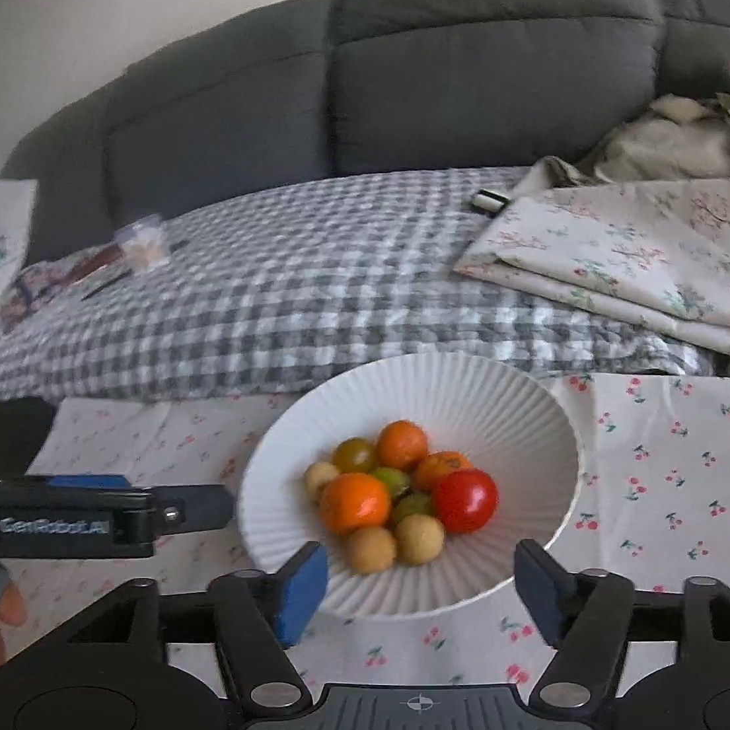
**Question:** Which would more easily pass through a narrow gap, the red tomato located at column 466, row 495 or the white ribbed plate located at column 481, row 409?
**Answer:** the red tomato

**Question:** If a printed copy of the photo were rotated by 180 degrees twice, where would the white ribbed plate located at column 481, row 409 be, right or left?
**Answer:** right

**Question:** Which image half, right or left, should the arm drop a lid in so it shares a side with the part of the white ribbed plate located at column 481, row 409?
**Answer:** right

